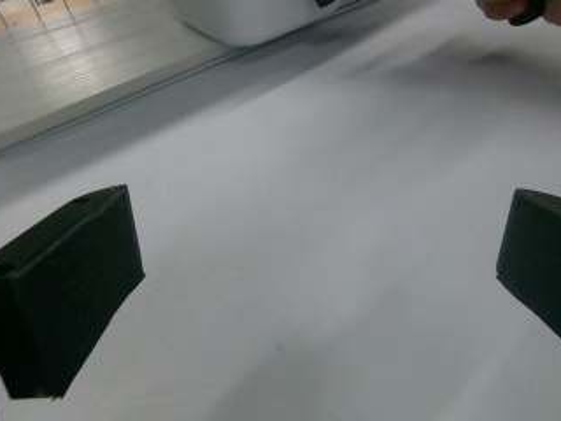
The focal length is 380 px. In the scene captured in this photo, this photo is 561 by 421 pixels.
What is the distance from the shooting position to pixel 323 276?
0.167 meters

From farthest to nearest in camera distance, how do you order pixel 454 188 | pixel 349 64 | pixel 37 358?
1. pixel 349 64
2. pixel 454 188
3. pixel 37 358

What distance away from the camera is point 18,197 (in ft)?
0.691

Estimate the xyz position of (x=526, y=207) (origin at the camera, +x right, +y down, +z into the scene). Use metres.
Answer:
(0.055, -0.001, 0.083)

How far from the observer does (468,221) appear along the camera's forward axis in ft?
0.595

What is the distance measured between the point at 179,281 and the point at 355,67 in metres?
0.204

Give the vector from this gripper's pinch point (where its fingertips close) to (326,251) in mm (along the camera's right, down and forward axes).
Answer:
(8, 17, 64)

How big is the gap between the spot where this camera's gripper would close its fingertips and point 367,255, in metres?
0.069

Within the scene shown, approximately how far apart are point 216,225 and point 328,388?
3.62 inches

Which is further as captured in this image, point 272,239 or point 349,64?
point 349,64

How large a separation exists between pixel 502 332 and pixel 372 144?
121 millimetres

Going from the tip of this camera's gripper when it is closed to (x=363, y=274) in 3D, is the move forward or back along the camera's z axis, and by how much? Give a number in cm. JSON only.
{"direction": "forward", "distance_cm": 5.5}

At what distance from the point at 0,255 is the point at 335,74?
253 millimetres

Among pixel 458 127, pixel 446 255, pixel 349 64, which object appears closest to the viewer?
pixel 446 255

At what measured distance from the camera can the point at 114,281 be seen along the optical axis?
0.083m

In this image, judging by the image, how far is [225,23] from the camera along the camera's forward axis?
0.870 feet

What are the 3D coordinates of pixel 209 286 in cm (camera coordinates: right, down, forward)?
(-3.1, 3.3, 16.7)

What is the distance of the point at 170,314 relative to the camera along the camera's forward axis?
0.521ft

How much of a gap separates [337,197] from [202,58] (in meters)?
0.158

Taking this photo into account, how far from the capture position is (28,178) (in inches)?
8.66

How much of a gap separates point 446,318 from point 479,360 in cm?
1.9

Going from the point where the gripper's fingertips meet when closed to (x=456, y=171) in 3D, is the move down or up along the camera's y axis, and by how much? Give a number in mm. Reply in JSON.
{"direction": "up", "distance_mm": 24}

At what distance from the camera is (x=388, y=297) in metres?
0.158

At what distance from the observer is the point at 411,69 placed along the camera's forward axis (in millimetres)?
277

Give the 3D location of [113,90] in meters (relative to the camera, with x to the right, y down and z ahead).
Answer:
(-0.109, -0.079, 0.252)

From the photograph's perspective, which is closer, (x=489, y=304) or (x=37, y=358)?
(x=37, y=358)

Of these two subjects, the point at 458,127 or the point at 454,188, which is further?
the point at 458,127
